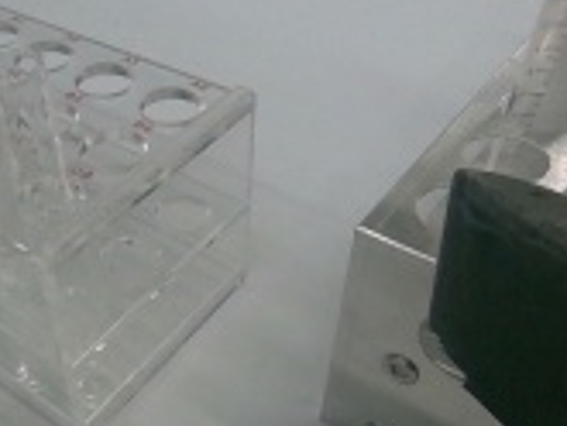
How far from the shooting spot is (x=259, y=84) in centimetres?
34.1

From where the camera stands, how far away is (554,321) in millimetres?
84

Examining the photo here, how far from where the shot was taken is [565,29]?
0.595 feet

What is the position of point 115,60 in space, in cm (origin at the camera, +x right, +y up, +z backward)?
(-5.0, 4.6, -21.8)

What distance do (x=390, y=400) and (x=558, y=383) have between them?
113mm

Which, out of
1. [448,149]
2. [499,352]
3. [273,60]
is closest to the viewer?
[499,352]

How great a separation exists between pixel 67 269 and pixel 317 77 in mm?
209

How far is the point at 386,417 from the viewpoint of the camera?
198 millimetres

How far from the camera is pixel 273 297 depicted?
0.248m

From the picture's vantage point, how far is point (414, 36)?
380 millimetres

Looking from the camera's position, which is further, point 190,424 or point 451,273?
point 190,424

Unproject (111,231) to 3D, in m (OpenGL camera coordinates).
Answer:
(-0.039, -0.004, -0.168)

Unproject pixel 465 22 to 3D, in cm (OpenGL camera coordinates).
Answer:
(8.4, 9.2, -39.1)

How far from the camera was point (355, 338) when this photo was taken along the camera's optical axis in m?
0.187

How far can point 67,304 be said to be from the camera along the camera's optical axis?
0.572 feet

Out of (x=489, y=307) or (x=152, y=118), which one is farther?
(x=152, y=118)

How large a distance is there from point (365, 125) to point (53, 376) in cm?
17.9

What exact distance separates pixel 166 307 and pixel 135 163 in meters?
0.051

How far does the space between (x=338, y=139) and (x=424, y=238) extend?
15.2cm

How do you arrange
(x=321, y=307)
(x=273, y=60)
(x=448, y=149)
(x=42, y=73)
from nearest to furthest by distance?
(x=448, y=149) → (x=42, y=73) → (x=321, y=307) → (x=273, y=60)

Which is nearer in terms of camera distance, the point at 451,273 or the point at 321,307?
the point at 451,273

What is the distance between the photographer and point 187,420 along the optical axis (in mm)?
210

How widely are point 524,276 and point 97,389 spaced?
141 millimetres
